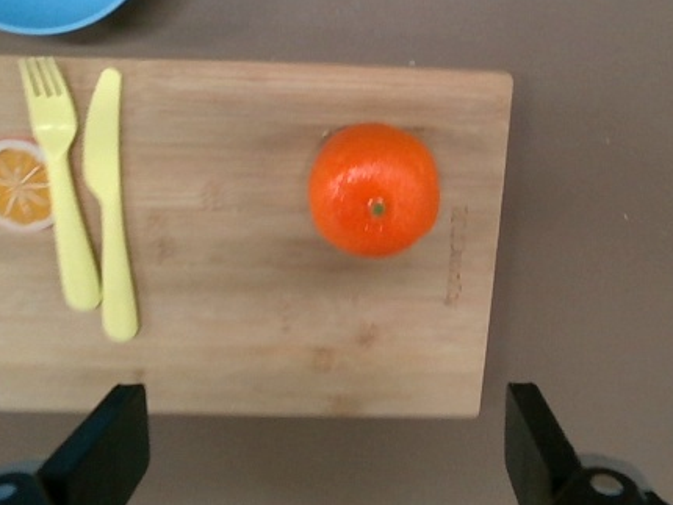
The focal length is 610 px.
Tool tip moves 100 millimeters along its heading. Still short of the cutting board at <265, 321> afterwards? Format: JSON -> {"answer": true}
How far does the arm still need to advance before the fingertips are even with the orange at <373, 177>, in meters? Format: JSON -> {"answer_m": 0.155}
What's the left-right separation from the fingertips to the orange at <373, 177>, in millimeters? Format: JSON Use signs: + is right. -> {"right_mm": 13}
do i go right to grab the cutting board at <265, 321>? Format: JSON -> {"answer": false}
